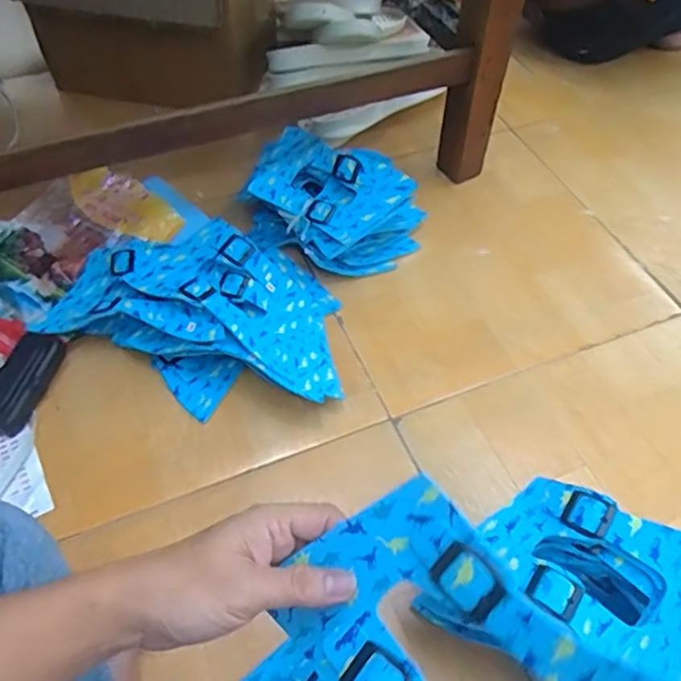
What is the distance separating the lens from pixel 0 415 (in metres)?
0.631

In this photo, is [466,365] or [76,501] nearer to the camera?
[76,501]

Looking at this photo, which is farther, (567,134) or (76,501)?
(567,134)

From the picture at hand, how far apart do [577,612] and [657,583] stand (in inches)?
2.65

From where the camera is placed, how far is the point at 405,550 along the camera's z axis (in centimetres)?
31.7

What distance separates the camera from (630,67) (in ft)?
3.644

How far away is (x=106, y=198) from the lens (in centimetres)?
78.4

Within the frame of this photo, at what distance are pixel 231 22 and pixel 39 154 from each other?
1.390 feet

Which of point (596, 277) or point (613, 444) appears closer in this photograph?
point (613, 444)

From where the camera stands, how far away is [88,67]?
975 millimetres

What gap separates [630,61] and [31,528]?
1184mm

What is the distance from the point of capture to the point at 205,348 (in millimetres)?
646

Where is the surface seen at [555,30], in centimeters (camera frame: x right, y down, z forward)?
(35.9, -51.8, 105.0)

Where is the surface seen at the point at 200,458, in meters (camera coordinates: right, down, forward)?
(-0.141, 0.119, 0.634)

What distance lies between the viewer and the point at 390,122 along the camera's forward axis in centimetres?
97.8

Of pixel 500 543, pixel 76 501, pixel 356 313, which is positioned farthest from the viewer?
pixel 356 313

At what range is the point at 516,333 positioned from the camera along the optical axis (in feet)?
2.405

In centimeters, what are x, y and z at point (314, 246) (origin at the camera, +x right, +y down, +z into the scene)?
(-3.1, -11.2, 75.4)

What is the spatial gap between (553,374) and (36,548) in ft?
1.766

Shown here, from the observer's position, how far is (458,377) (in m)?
0.696

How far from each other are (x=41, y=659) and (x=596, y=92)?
3.637 ft

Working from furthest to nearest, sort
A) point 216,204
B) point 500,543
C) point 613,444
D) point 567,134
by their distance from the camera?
point 567,134, point 216,204, point 613,444, point 500,543

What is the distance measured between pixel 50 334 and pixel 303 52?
0.522m
